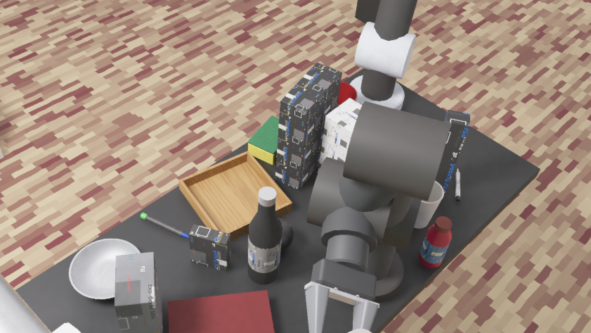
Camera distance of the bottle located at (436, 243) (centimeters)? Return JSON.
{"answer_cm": 120}
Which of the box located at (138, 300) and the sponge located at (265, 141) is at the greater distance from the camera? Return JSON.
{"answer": "sponge"}
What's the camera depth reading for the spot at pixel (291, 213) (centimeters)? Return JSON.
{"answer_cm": 132}
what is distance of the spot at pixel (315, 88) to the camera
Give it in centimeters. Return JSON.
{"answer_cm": 125}
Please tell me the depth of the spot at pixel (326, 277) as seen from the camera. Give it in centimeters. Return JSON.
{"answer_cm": 85}
